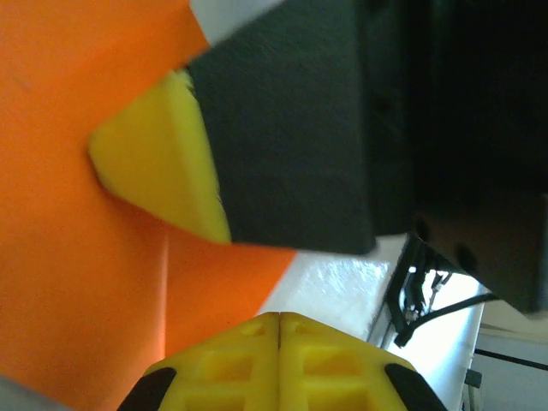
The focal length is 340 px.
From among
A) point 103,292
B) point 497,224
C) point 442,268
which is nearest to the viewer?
point 497,224

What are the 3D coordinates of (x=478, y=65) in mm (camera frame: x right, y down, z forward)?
(37, -26, 61)

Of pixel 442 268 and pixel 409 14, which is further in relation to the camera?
pixel 442 268

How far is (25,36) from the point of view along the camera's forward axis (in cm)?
7.1

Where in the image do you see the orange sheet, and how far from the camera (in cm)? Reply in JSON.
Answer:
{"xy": [76, 274], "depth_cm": 8.4}

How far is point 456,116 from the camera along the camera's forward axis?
68 mm

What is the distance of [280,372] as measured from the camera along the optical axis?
6.2 centimetres

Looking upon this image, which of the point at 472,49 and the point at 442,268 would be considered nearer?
the point at 472,49

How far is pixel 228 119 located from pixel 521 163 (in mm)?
51

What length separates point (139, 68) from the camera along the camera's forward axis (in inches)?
3.59

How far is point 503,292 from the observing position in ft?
0.20

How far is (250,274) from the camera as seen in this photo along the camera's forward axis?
134 millimetres

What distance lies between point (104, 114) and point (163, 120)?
0.03 m

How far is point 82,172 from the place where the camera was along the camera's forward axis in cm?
8.3

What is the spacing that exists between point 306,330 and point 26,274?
0.07 m

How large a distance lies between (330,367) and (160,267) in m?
0.06

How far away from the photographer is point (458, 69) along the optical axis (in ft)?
0.22

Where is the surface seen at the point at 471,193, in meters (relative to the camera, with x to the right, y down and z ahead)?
(0.039, -0.002, 0.066)
